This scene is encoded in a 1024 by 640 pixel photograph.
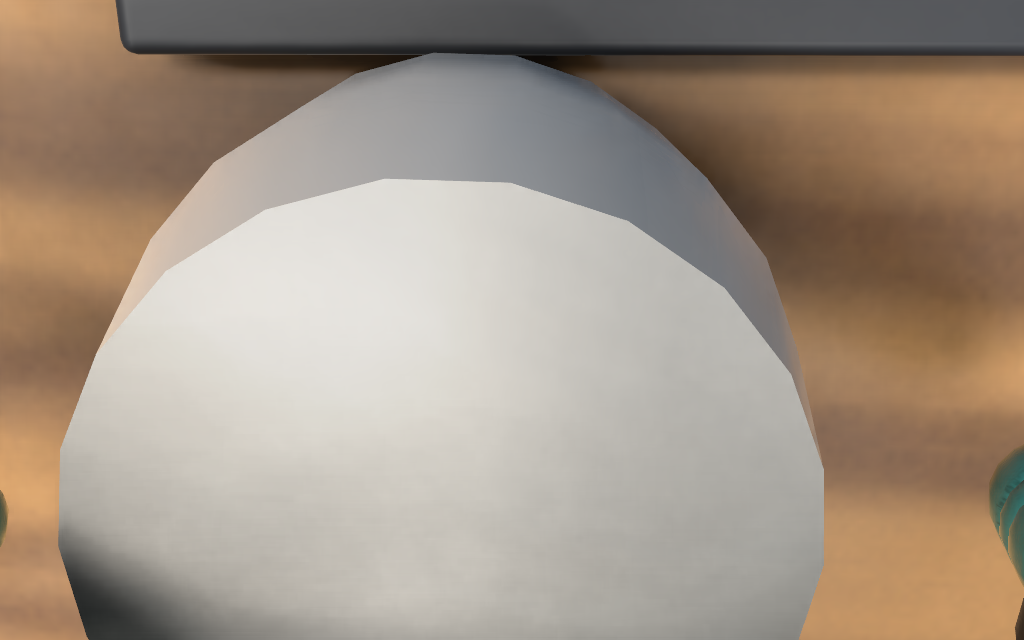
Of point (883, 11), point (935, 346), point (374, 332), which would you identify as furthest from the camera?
point (935, 346)

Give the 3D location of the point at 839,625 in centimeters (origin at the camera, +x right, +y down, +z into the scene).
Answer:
(6.0, 5.6, 17.5)

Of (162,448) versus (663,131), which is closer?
(162,448)

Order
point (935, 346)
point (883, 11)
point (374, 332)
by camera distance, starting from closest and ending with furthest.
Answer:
1. point (374, 332)
2. point (883, 11)
3. point (935, 346)

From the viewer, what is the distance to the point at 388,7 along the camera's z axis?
0.123 m

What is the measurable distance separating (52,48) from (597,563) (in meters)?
0.115

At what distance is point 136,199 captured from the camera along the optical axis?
0.147 m

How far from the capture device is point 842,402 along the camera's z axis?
6.27 inches

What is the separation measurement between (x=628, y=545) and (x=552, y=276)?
0.071 ft

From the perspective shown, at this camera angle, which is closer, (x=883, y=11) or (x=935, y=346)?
(x=883, y=11)

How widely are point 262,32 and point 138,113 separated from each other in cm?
3.0

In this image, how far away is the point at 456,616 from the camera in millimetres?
75

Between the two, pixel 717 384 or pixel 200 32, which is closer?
pixel 717 384

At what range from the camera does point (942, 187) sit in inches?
5.79

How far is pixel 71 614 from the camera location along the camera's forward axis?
173mm

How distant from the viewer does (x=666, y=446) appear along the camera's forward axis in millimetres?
73

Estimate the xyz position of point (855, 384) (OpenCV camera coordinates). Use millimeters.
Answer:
(58, 11, 158)

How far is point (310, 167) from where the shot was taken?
77mm

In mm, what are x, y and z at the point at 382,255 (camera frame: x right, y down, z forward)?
(-10, -5, 70)

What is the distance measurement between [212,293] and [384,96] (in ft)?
0.091

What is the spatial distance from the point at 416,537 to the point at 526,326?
1.9 cm

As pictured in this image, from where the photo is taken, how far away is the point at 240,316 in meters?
0.071

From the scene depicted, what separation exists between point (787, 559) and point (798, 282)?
0.263ft
